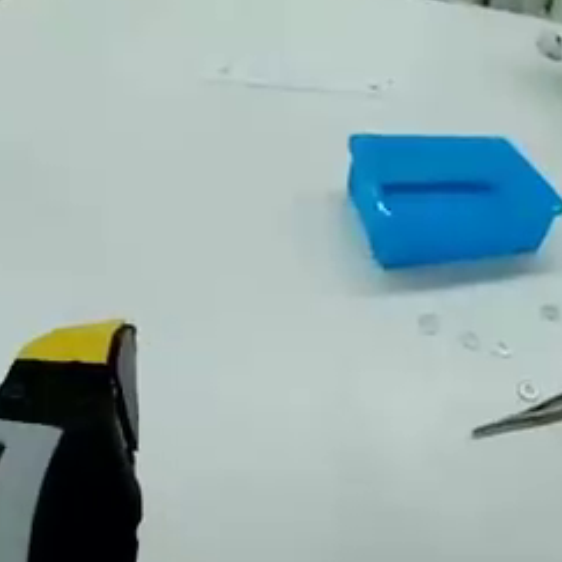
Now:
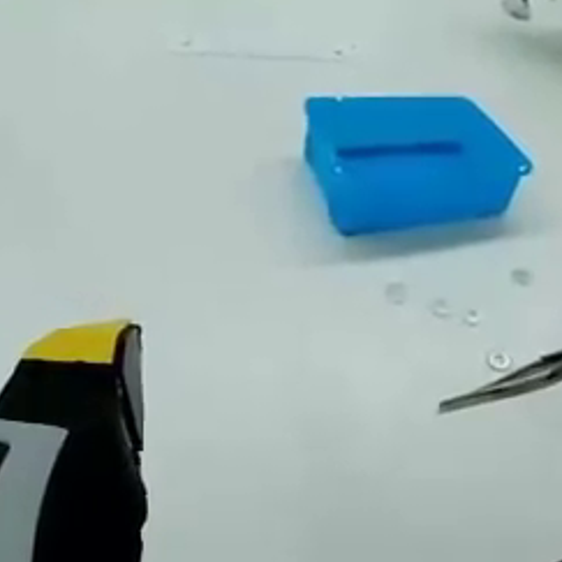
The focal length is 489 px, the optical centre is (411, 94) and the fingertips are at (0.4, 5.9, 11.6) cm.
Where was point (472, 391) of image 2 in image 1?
[503, 419]
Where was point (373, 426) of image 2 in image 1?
[405, 451]
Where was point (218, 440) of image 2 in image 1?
[248, 460]
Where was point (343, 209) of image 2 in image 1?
[383, 243]
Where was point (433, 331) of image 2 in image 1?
[465, 363]
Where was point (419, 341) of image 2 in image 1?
[451, 371]
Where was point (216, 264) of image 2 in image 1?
[255, 292]
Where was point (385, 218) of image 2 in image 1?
[424, 252]
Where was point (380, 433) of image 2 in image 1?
[412, 458]
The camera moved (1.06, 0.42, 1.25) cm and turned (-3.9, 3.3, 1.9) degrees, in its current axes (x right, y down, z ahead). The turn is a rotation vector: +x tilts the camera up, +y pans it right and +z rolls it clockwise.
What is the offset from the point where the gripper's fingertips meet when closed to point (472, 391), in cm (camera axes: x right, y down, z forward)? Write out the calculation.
In image 1: (503, 419)
Lens distortion: too large to triangulate
Depth by eye: about 25.5 cm
Right of the camera: about 3.7 cm
Down from the camera: about 17.9 cm
From the fingertips = (right, down, depth) - fingertips = (3.7, 17.9, 25.5) - (0.4, 5.9, 11.6) = (3.3, 12.0, 13.9) cm
Would closing now pinch that exact spot? no
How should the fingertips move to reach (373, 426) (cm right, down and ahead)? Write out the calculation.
In image 1: (405, 451)
Lens distortion: too large to triangulate
Depth by eye: about 22.2 cm
Right of the camera: about -2.1 cm
Down from the camera: about 18.1 cm
From the fingertips = (right, down, depth) - fingertips = (-2.1, 18.1, 22.2) - (0.4, 5.9, 11.6) = (-2.5, 12.2, 10.6) cm
Would closing now pinch that exact spot? no
